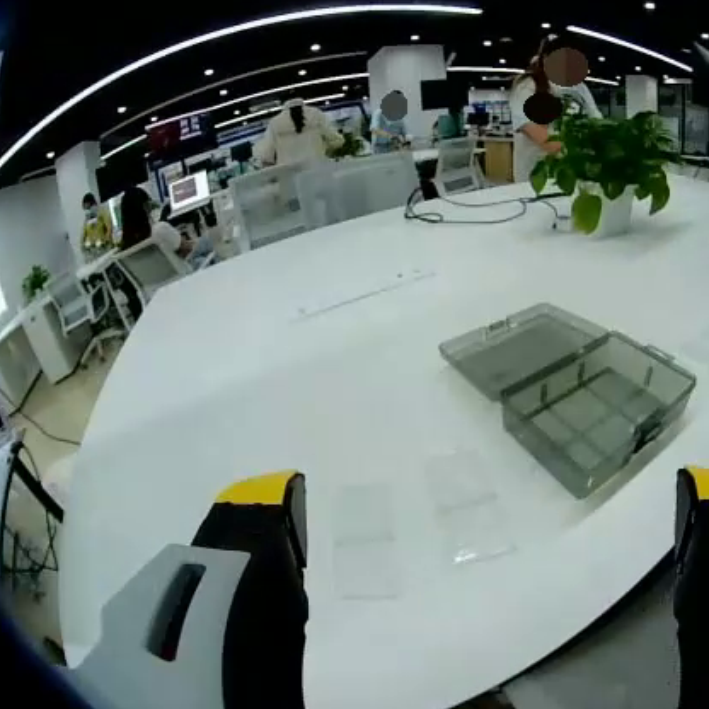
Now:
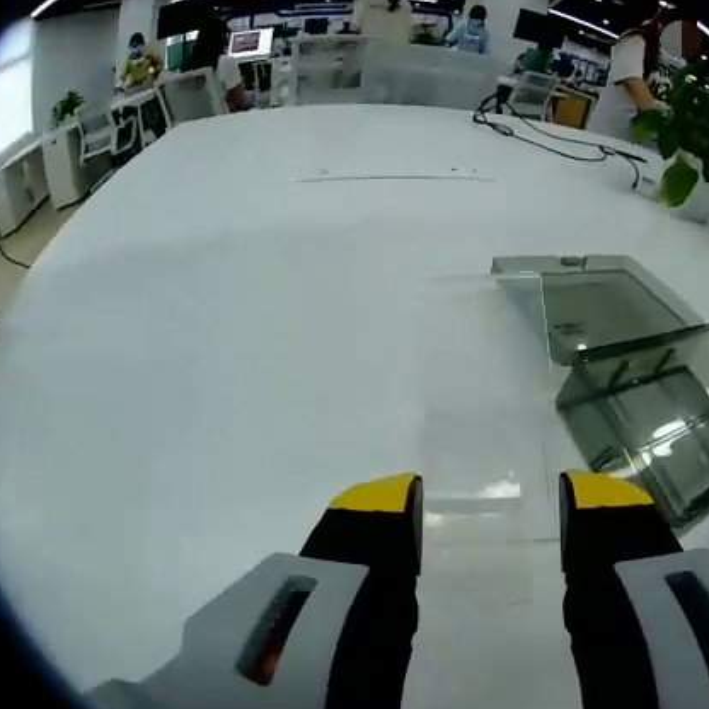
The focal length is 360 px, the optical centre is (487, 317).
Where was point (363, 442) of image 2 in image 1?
[388, 486]
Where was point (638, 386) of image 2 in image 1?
[568, 395]
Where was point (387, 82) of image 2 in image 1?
[324, 196]
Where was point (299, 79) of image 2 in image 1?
[244, 214]
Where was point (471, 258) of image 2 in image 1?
[428, 347]
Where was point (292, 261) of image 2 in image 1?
[305, 389]
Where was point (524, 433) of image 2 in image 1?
[487, 452]
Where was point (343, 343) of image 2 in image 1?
[358, 432]
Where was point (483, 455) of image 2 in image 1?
[463, 473]
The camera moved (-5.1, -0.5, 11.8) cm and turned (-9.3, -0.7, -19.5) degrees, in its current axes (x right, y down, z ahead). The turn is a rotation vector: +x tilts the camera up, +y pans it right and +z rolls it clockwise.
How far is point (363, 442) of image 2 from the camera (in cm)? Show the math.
Same point in image 1: (388, 486)
Lens distortion: too large to triangulate
Depth: about 18.4 cm
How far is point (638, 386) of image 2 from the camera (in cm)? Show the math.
Same point in image 1: (568, 395)
Lens distortion: too large to triangulate
Depth: about 25.9 cm
